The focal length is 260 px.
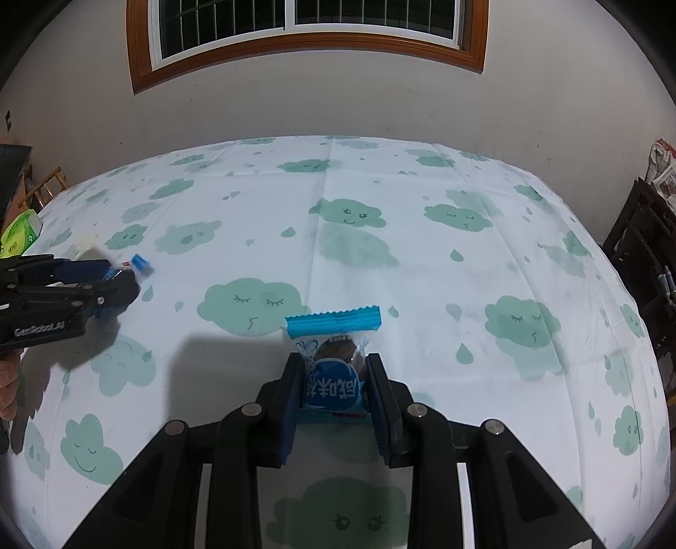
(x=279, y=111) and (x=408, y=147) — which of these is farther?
(x=279, y=111)

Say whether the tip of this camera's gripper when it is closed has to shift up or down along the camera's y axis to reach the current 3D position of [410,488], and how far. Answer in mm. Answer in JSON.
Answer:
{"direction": "down", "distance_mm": 51}

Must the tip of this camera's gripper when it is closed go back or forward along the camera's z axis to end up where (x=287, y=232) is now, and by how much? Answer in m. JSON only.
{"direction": "forward", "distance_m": 0.071}

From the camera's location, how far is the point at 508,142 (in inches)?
32.43

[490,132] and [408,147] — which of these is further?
[490,132]

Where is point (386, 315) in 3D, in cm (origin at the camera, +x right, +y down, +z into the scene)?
(3.1, 1.4, 14.9)

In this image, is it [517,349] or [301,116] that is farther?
[301,116]

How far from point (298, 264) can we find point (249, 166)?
20.6 centimetres

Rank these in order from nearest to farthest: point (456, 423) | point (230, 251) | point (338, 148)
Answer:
point (456, 423) < point (230, 251) < point (338, 148)

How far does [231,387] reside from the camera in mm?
120

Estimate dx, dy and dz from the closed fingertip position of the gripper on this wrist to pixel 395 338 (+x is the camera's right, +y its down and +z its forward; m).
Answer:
(0.034, -0.011, 0.010)

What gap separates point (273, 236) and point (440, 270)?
12.9 cm

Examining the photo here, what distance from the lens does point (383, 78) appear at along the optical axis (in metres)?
0.725

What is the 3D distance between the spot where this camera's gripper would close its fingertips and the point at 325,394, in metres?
0.032

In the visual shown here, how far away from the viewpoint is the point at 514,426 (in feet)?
0.331

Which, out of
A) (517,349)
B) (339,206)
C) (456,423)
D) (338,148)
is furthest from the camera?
(338,148)

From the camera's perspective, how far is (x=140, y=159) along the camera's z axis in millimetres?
940

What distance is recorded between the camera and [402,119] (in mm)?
847

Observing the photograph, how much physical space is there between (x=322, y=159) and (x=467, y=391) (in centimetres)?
30.2

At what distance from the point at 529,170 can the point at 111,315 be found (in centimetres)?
148.5

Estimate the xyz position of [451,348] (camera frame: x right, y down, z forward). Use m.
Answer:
(0.067, 0.032, 0.135)

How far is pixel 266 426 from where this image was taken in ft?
0.234

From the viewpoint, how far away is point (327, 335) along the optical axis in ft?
0.370

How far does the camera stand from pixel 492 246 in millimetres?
195

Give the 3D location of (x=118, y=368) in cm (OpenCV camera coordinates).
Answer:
(-13.7, 4.9, 11.9)

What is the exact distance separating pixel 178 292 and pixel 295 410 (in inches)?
5.01

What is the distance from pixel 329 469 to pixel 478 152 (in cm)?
124.0
